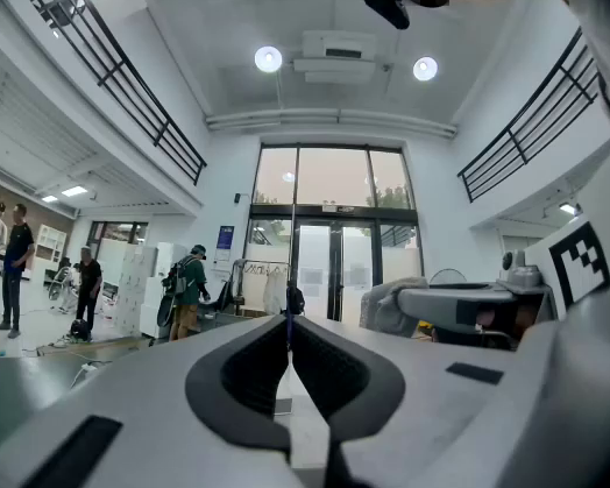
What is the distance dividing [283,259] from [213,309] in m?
1.517

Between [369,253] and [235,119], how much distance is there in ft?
13.966

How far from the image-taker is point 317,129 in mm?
3714

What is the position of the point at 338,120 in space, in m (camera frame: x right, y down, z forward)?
(0.820, -2.847, 3.543)

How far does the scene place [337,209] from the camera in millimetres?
3512

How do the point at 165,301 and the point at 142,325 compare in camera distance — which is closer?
the point at 165,301

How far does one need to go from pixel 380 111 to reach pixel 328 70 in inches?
65.43

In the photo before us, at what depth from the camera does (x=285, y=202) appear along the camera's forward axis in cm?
361.4

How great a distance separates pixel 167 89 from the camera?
1869 mm

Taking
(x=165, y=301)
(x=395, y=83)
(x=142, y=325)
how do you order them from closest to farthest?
1. (x=165, y=301)
2. (x=142, y=325)
3. (x=395, y=83)

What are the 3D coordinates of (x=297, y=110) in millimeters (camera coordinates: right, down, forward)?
(-120, -2978, 3314)

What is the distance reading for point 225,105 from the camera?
351.1 cm

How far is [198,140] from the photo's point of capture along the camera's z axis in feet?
10.228

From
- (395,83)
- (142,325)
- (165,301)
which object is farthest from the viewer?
(395,83)

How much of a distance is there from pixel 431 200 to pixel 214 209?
4.510 meters

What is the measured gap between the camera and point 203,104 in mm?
2916

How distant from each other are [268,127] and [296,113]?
81.1cm

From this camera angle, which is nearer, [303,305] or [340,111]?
[303,305]

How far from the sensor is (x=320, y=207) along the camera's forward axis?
11.549 feet

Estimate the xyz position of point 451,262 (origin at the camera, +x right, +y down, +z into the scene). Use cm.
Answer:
(286.8, 40.0, 297.9)

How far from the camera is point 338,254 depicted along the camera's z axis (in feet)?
10.998

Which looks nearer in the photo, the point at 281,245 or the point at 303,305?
the point at 303,305

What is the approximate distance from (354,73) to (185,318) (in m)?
5.360
